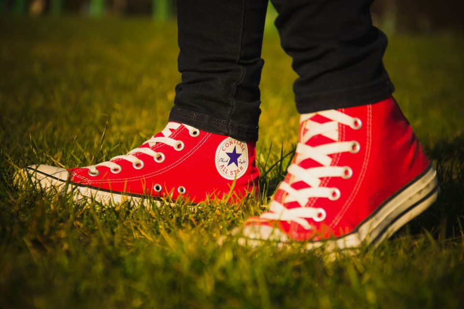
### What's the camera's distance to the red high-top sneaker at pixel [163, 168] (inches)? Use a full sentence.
The red high-top sneaker at pixel [163, 168] has a depth from the camera of 30.8 in.

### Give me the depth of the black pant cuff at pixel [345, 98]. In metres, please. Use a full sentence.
The estimated depth of the black pant cuff at pixel [345, 98] from the camera is 0.669 m.

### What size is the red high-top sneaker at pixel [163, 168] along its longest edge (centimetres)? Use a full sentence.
The maximum extent of the red high-top sneaker at pixel [163, 168] is roughly 26.7 cm.

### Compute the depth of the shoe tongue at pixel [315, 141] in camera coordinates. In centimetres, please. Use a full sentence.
The distance between the lens and the shoe tongue at pixel [315, 141] is 68.8 cm.

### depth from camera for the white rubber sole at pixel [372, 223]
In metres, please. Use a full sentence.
Relative to the camera, the white rubber sole at pixel [372, 223] sits at a depth of 0.672 m.

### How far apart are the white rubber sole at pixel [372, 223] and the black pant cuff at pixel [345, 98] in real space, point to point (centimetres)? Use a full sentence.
Taking depth into account, the white rubber sole at pixel [372, 223] and the black pant cuff at pixel [345, 98] are 13.3 cm apart.

